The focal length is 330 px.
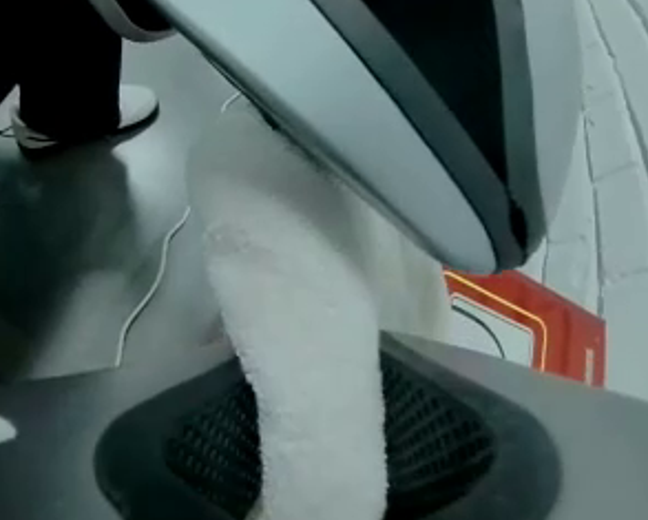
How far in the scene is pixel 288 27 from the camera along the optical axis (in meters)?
0.06

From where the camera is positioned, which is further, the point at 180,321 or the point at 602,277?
the point at 180,321

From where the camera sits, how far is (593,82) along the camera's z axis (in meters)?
0.31

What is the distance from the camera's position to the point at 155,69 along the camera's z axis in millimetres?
704

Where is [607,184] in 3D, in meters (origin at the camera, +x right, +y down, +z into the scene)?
(0.284, -0.060, 0.268)

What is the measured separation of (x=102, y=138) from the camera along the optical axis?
0.64m

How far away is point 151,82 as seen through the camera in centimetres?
69.3

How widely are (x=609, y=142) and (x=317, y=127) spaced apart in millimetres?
385

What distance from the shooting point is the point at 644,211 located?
22.3 cm

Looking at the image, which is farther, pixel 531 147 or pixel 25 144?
pixel 25 144

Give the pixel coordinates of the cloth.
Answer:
[299,346]

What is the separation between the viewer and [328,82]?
0.06 meters

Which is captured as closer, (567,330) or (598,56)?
(567,330)

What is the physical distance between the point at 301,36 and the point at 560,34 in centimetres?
6.3

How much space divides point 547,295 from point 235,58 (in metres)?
0.20

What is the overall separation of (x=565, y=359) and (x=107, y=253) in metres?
0.72

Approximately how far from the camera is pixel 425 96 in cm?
6.2

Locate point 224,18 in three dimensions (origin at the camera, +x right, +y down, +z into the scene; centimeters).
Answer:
(-2.1, -4.6, 5.3)
